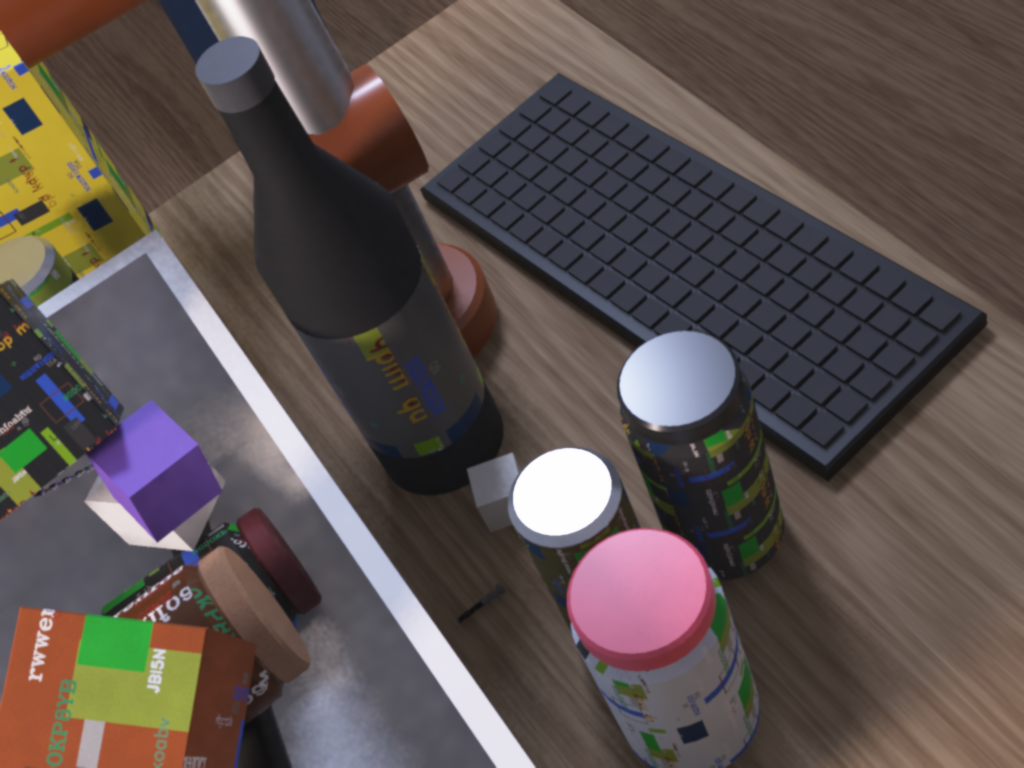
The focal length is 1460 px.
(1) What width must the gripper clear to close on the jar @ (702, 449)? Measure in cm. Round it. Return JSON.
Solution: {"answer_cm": 6}
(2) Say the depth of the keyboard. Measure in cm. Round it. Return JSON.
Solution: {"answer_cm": 87}
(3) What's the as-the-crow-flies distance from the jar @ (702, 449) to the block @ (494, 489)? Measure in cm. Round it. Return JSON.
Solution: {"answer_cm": 17}
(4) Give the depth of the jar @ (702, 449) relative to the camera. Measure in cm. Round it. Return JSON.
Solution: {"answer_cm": 66}
